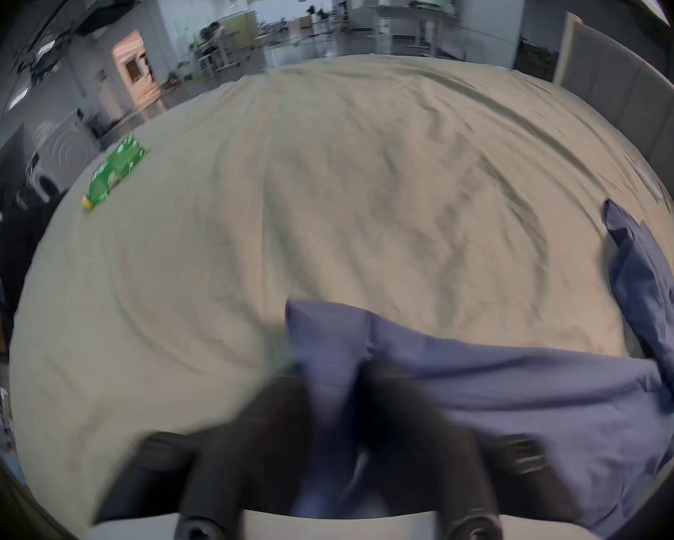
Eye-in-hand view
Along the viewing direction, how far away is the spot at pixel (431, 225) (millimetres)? 142 millimetres
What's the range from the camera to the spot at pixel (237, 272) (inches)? 5.6 inches
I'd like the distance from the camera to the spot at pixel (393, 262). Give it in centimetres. 13.3 centimetres
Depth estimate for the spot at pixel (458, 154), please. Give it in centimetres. 17.8 centimetres
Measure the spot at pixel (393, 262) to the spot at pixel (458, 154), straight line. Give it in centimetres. 13.9 centimetres
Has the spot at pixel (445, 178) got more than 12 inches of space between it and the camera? no
